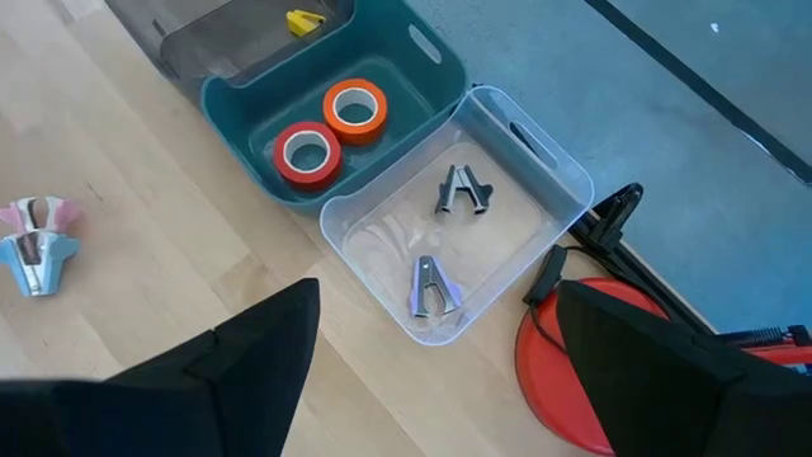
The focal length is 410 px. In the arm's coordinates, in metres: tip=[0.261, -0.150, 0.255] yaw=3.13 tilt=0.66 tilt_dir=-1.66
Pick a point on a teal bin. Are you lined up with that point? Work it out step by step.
Teal bin: at (425, 76)
Where the gripper would land if lowered straight down: (397, 338)
Offset right in the picture ≈ 0.025 m
Offset up in the picture ≈ 0.248 m
Picture right, in the arm's axes = (cos(yaw), sin(yaw)) = (cos(3.13), sin(3.13)) = (-1.000, 0.012)
Picture up, in the arm's axes = (-sin(yaw), cos(yaw)) = (-0.012, -1.000)
Move = offset right · picture right + offset up · picture up = 0.025 · (-1.000, 0.012) + 0.248 · (-0.012, -1.000) = (-0.028, -0.248) m
Goal = tip + move = (0.261, -0.150) + (-0.028, -0.248) = (0.233, -0.398) m
Length of the move = √((-0.028)² + (-0.248)²) = 0.250 m
Lined up (within 0.02 m)? 0.250 ≥ 0.02, so no
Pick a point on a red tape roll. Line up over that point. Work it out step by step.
Red tape roll: at (307, 151)
Where the gripper would land if lowered straight down: (397, 338)
Offset right in the picture ≈ -0.088 m
Offset up in the picture ≈ 0.174 m
Picture right, in the arm's axes = (cos(yaw), sin(yaw)) = (cos(3.13), sin(3.13)) = (-1.000, 0.012)
Picture up, in the arm's axes = (-sin(yaw), cos(yaw)) = (-0.012, -1.000)
Move = offset right · picture right + offset up · picture up = -0.088 · (-1.000, 0.012) + 0.174 · (-0.012, -1.000) = (0.086, -0.175) m
Goal = tip + move = (0.261, -0.150) + (0.086, -0.175) = (0.347, -0.325) m
Length of the move = √(0.086² + (-0.175)²) = 0.195 m
Already lined up (within 0.02 m)? 0.195 ≥ 0.02, so no
